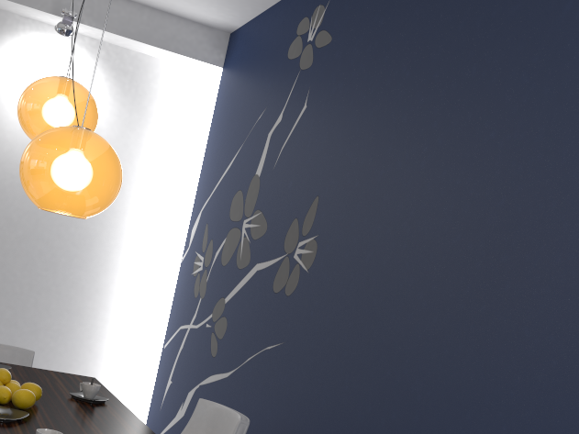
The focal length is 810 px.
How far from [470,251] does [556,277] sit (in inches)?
19.4

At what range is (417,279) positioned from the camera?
3.48 meters

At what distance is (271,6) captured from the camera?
6.07m

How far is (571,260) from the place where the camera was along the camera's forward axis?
8.90 ft

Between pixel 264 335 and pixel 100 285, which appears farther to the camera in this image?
pixel 100 285

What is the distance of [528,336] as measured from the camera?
2.80m

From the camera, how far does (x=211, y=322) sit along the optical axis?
567 cm

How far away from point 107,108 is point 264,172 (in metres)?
1.99

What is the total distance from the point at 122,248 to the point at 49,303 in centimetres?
75

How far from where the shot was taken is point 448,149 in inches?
138

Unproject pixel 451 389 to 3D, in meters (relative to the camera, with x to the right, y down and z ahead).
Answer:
(0.61, 0.65, 3.10)

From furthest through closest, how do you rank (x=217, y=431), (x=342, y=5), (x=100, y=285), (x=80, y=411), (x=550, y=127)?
1. (x=100, y=285)
2. (x=342, y=5)
3. (x=217, y=431)
4. (x=80, y=411)
5. (x=550, y=127)

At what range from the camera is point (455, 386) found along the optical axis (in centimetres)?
309

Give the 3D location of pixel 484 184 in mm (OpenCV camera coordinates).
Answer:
(757, -123, 3224)

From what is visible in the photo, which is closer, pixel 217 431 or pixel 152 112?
pixel 217 431

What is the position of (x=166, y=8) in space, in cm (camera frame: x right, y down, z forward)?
(-99, -168, 656)

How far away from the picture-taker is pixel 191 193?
277 inches

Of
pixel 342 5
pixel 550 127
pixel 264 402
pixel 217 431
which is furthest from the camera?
pixel 342 5

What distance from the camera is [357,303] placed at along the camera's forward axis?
3.90 meters

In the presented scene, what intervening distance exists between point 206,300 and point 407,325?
2.64m

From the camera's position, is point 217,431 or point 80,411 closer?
point 80,411

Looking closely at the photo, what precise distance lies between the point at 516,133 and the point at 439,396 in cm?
104

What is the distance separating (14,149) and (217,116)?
1654 millimetres
